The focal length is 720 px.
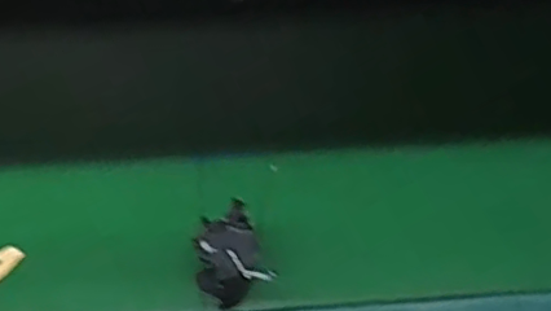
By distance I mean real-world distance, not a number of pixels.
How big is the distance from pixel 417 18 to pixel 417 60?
39 mm

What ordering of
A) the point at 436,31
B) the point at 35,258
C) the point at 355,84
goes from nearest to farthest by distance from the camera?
the point at 35,258
the point at 436,31
the point at 355,84

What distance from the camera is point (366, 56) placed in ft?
2.256

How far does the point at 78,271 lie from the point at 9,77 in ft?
1.031

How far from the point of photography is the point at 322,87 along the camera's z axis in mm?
728

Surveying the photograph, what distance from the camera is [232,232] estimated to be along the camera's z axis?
46.1 cm

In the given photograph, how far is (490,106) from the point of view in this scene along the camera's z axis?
0.652 metres

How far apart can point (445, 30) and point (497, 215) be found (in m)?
0.175

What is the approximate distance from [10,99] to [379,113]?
0.395 metres

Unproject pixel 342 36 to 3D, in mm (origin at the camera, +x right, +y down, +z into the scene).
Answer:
(64, -114, 693)

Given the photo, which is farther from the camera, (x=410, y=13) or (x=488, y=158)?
(x=410, y=13)

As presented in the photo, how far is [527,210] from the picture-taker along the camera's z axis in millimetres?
563

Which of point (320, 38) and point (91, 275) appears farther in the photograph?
point (320, 38)

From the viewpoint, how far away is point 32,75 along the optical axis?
776 mm

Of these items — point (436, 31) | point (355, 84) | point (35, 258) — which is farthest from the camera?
point (355, 84)

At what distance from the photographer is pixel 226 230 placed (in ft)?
1.512

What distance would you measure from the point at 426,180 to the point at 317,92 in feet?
0.687

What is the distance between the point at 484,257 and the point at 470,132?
5.43 inches

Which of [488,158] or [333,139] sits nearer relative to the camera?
[488,158]

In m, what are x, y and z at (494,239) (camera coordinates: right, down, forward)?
(0.170, 0.065, 0.559)

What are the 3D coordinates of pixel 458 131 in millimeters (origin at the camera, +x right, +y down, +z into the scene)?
(167, -22, 658)

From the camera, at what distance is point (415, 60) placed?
656 mm

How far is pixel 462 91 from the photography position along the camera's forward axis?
2.115ft
